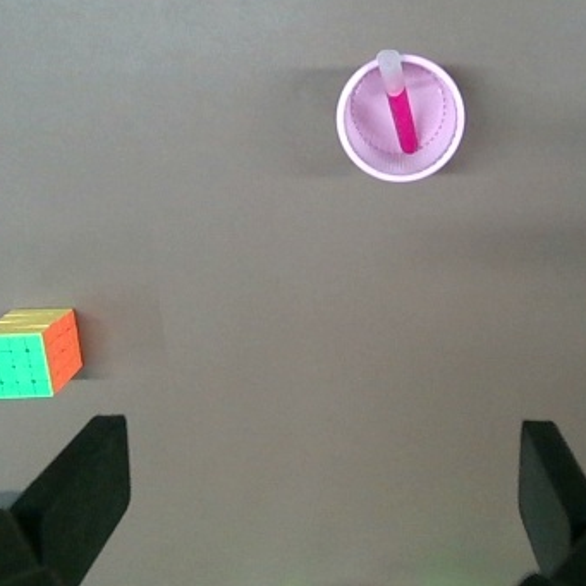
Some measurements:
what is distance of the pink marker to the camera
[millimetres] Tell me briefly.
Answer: Roughly 449 millimeters.
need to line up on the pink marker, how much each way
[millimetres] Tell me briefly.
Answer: Shift 26 millimeters right and 137 millimeters up.
